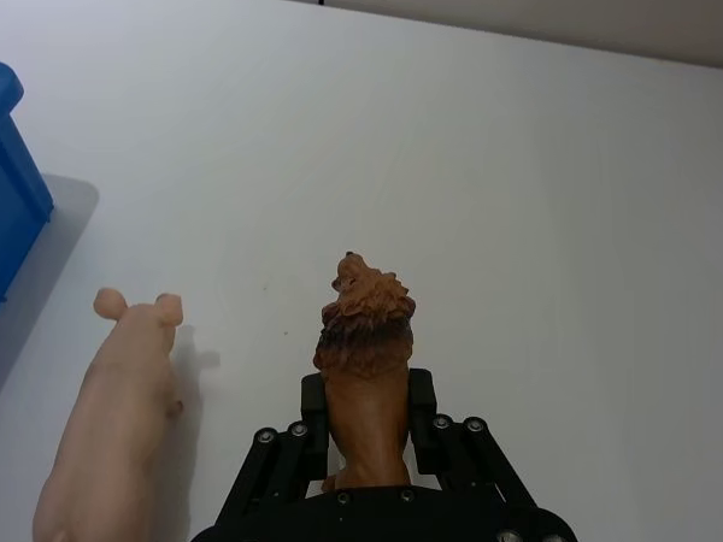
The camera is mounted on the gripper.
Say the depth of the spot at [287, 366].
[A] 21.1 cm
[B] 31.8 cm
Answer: A
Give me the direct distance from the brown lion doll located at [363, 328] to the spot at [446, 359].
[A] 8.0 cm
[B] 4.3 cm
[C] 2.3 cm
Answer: A
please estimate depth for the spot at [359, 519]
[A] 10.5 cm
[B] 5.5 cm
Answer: A
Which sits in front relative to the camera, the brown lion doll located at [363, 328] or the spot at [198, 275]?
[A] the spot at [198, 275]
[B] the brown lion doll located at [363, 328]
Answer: B
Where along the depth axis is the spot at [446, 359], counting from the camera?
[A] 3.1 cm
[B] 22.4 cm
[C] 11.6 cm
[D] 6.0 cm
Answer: B
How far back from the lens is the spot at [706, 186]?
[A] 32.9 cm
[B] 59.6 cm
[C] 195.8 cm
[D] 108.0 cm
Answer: A
